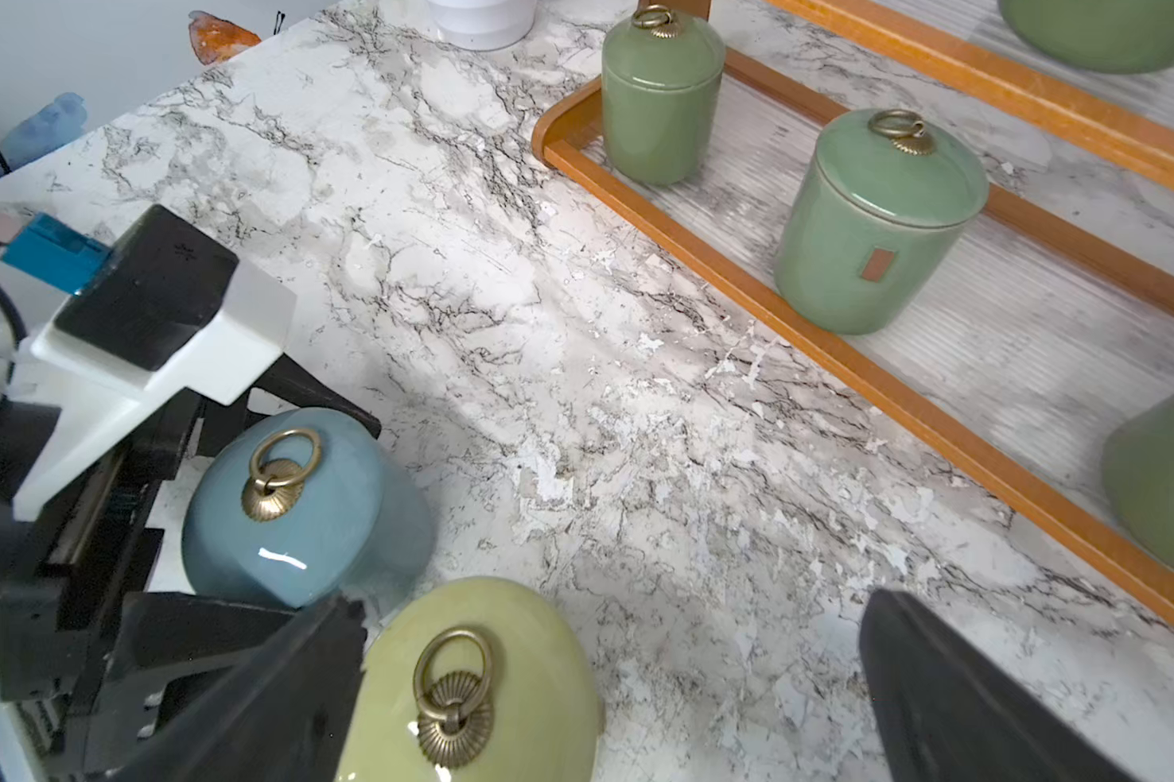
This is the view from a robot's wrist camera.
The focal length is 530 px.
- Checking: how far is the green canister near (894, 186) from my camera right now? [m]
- 0.240 m
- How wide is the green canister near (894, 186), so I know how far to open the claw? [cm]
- 7.4 cm
